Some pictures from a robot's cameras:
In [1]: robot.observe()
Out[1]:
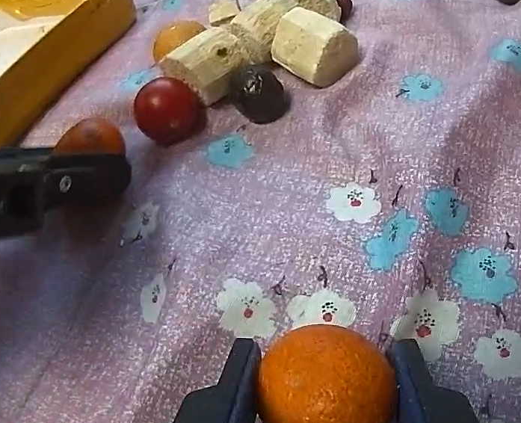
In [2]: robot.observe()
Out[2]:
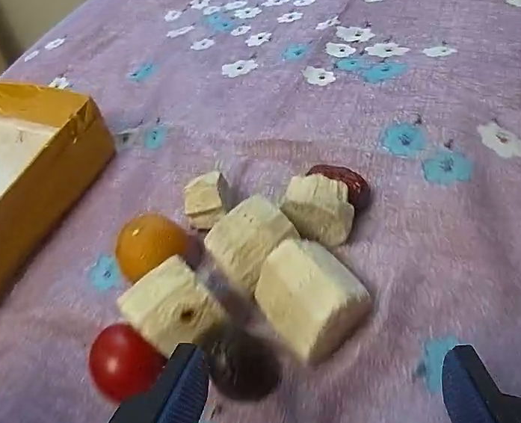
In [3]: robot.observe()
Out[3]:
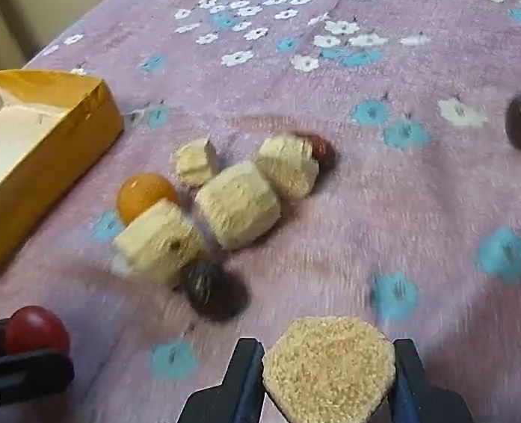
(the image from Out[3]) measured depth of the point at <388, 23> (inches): 12.5
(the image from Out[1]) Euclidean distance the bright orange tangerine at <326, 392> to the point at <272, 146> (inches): 4.5
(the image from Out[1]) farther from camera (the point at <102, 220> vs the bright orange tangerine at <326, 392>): point at <102, 220>
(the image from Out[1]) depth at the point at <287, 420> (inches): 3.8
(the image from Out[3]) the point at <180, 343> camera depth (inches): 7.1
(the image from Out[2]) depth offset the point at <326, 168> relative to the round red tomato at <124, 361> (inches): 1.9
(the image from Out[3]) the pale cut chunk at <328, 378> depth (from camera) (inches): 3.9
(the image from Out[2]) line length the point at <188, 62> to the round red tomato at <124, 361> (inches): 9.7
